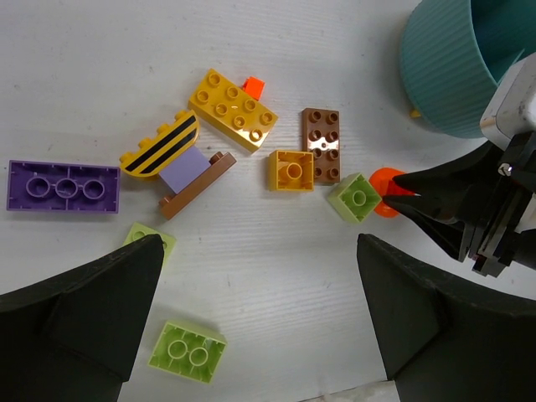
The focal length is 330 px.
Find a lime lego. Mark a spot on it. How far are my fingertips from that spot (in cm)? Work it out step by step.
Where the fingertips would meet: pixel (257, 241), depth ~ 14.9 cm
Lime lego: pixel (188, 352), depth ~ 23.3 cm
Forward = object depth - fingertip depth = 23.3 - 14.9 = 8.4 cm
Right of the fingertips ~ -5.3 cm
Down from the fingertips ~ 8.9 cm
Distance = sqrt(forward**2 + right**2 + down**2) = sqrt(8.4**2 + (-5.3)**2 + 8.9**2) = 13.3 cm
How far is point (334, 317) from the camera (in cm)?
28.9
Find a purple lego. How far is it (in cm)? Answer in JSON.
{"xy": [63, 186], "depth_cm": 21.4}
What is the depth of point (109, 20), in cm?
24.2
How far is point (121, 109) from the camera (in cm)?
24.2
